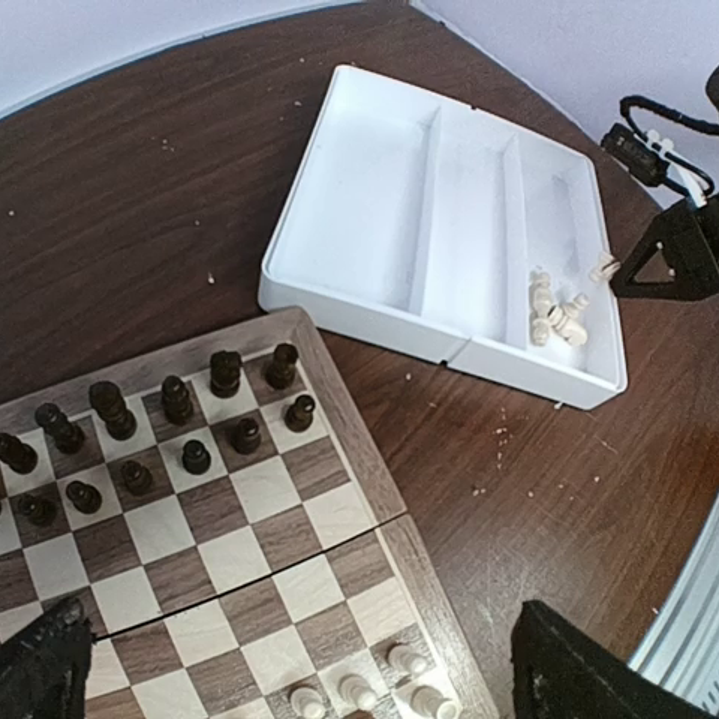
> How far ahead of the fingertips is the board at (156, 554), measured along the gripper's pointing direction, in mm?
120 mm
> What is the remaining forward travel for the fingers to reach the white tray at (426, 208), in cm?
35.7 cm
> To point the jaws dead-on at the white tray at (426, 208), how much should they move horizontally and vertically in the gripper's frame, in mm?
Right by 101 mm / up by 48 mm
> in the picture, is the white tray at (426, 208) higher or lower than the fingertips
Higher
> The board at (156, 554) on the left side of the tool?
Yep
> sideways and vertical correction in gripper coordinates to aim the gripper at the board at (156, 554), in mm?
Left by 76 mm / down by 100 mm
